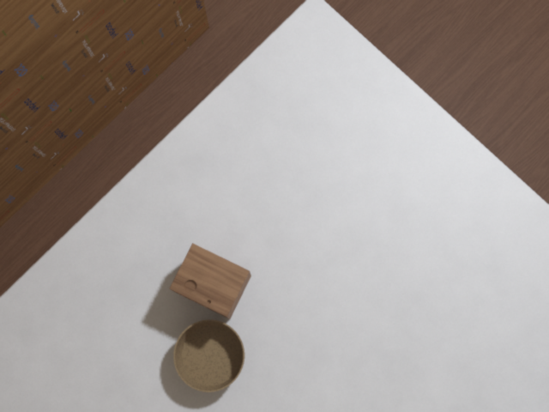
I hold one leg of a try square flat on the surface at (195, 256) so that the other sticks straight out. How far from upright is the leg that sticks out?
0 degrees

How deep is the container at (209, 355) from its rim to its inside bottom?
34 millimeters

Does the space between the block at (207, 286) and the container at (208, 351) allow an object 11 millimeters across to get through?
No

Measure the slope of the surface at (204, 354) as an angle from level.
0 degrees

